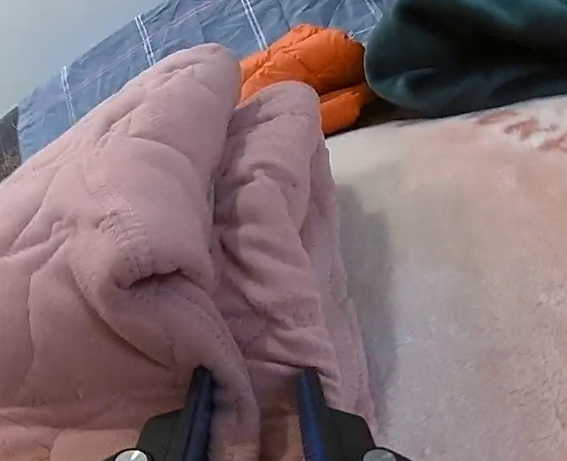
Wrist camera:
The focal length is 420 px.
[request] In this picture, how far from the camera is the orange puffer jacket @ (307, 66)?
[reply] 15.1in.
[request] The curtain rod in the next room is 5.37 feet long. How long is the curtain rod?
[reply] 5.37 feet
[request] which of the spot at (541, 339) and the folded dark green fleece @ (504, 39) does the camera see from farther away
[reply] The folded dark green fleece @ (504, 39).
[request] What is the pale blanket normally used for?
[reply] Keeping warm in bed
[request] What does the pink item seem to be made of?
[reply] Soft quilted fabric
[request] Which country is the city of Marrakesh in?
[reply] Marrakesh is in Morocco.
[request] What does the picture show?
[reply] A gripper with two dark fingers is at a folded pink quilted item on a pale fuzzy blanket, with orange, dark green and blue fabrics behind.
